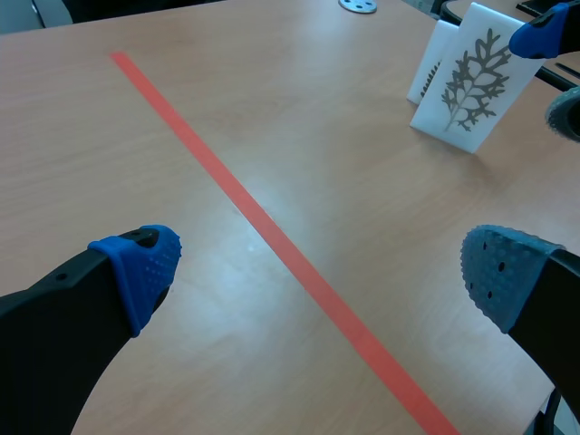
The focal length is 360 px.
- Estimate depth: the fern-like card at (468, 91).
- Approximately 15.6 inches.
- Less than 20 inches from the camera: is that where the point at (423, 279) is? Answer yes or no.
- Yes.
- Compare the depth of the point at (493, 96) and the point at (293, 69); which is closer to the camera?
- The point at (493, 96).
